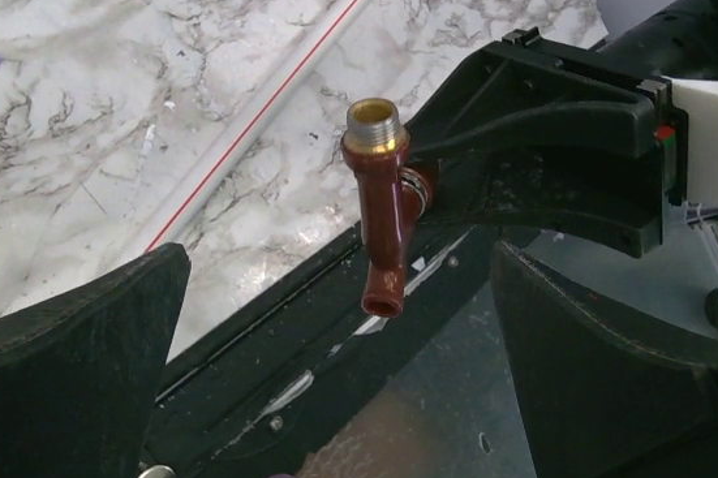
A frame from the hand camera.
First claim: the brown faucet at 396,192 is nearer the camera than the white pipe at 188,198. Second claim: the white pipe at 188,198 is nearer the camera than the brown faucet at 396,192. Which is true, the first claim or the second claim?
The first claim.
If someone at the camera is told to take the leftmost of the two, which do they pick, the white pipe at 188,198 or the brown faucet at 396,192?
The white pipe.
If this photo were rotated 90 degrees clockwise, would the brown faucet at 396,192 be above or below the white pipe at 188,198?
Below.
